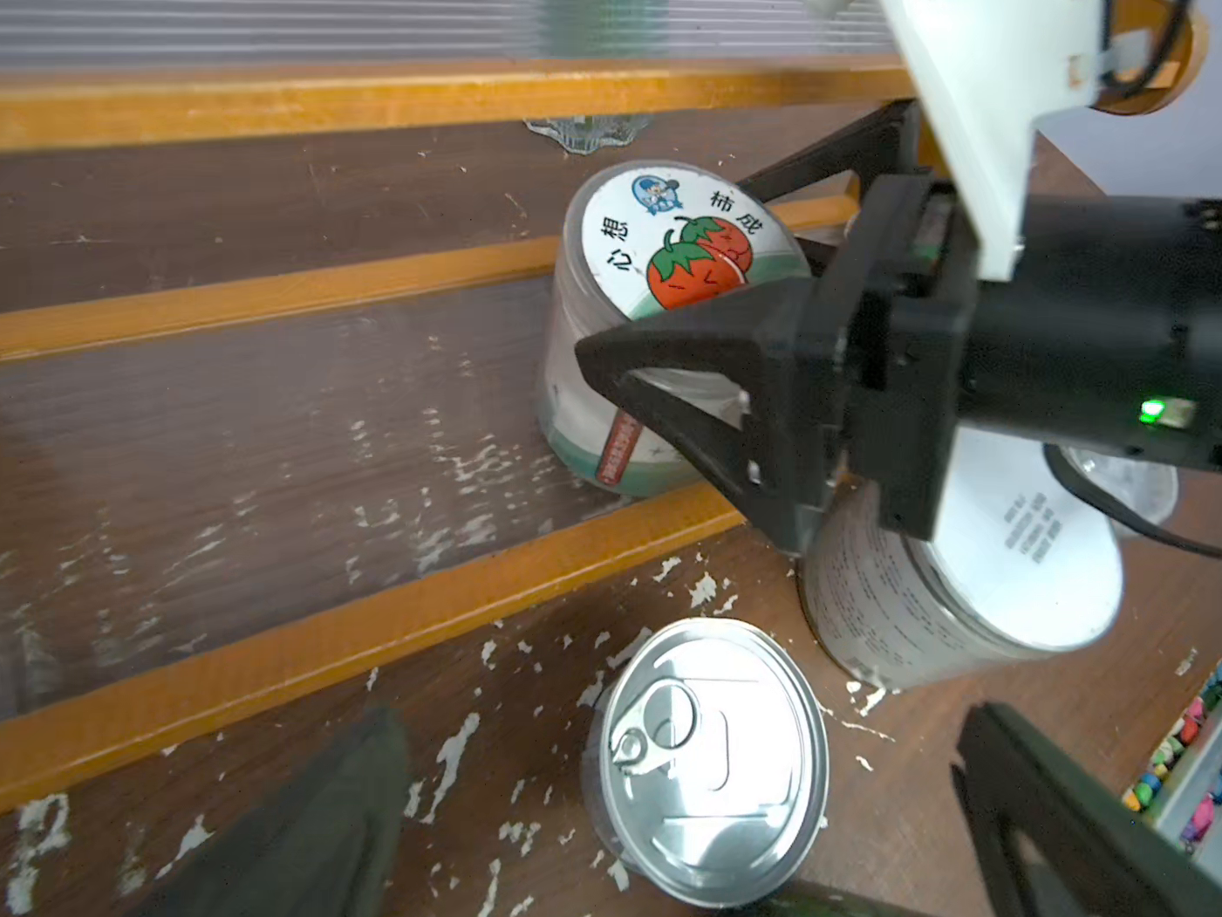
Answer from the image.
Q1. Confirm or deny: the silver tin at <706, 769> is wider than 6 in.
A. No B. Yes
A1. A

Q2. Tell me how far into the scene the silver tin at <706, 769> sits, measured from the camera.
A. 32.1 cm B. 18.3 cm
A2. B

